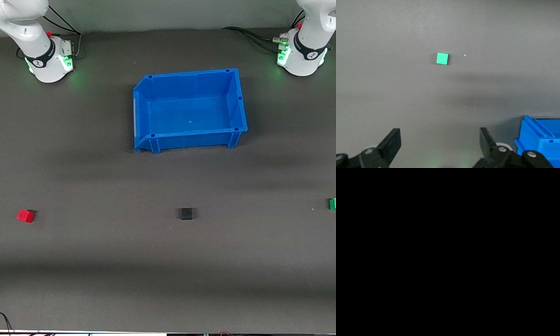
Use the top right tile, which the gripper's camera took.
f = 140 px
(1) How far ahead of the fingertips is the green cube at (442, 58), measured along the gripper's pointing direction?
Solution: around 318 millimeters
